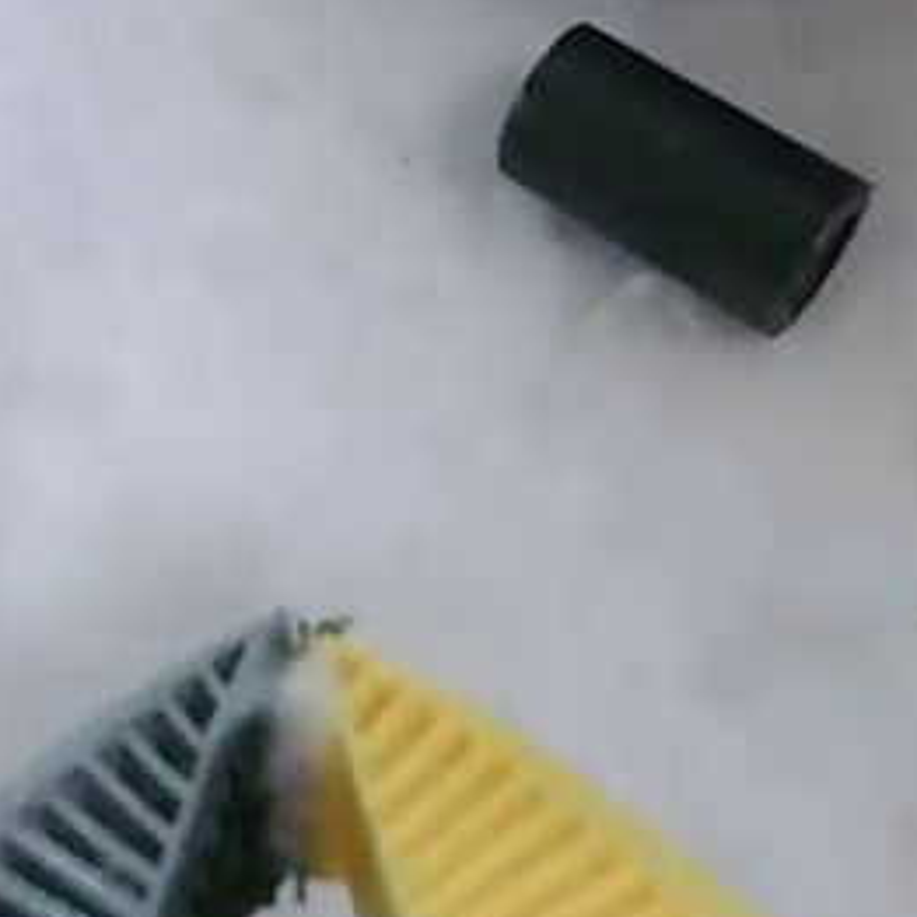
breadth of the loose sleeve located at 680,176	2 centimeters.
true length of the loose sleeve located at 680,176	4 centimeters.
the loose sleeve located at 680,176 distance from viewpoint	16 centimeters.
